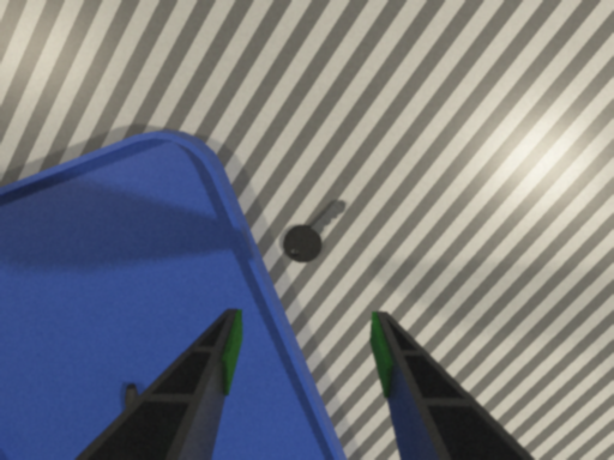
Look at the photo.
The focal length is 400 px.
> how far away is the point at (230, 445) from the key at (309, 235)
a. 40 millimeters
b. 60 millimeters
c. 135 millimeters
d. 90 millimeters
c. 135 millimeters
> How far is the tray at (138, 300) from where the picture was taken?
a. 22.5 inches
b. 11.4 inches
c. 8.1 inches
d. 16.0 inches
c. 8.1 inches
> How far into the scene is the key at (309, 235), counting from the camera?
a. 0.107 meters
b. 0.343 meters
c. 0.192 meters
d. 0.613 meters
c. 0.192 meters
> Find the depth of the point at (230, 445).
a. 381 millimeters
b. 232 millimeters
b. 232 millimeters
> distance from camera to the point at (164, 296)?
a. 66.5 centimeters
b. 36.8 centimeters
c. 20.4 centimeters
c. 20.4 centimeters
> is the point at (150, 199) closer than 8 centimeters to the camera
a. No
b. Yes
a. No
